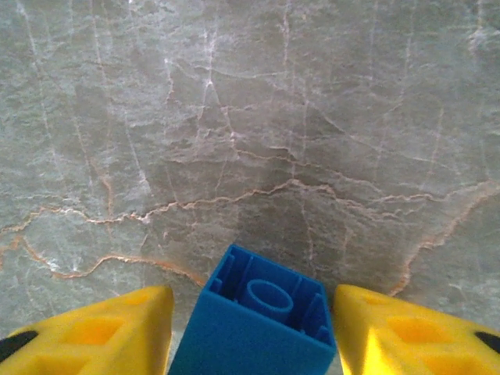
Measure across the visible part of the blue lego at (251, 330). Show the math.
Physical span ≈ 3.1 cm
Edge pixels: (195, 307), (330, 362)
Span in the image = √((330 - 195)² + (362 - 307)²) = 146 px
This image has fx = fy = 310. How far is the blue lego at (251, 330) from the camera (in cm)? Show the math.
Depth = focal length × physical span / span in the image = 310 × 3.1 / 146 = 6.6 cm
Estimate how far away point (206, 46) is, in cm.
8.9
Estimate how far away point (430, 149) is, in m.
0.09
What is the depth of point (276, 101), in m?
0.09
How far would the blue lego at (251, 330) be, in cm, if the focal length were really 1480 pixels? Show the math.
Depth = focal length × physical span / span in the image = 1480 × 3.1 / 146 = 31.4 cm
